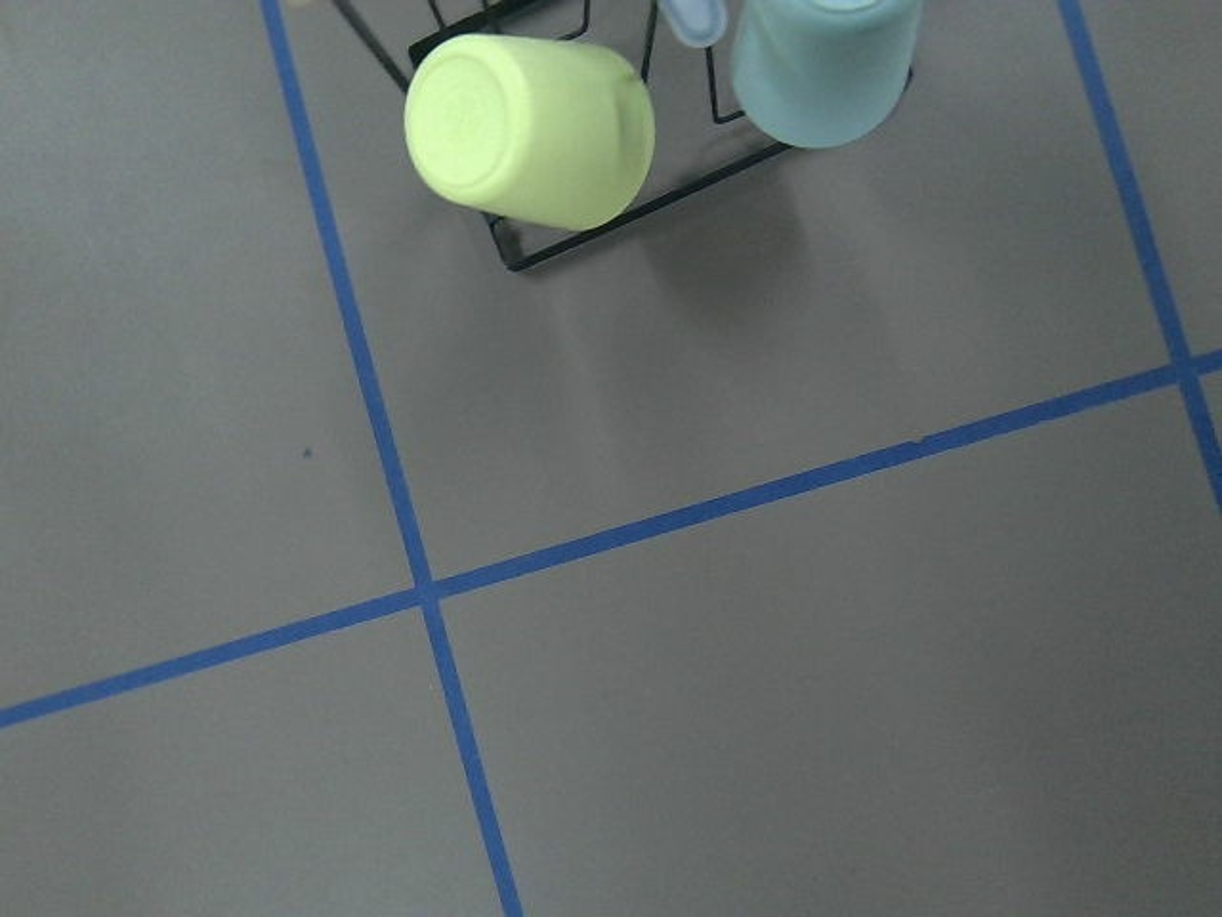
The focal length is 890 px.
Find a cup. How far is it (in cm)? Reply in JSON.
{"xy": [527, 128], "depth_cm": 31.1}
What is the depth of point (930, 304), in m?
0.45
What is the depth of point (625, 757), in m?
0.47
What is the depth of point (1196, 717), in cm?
43.8
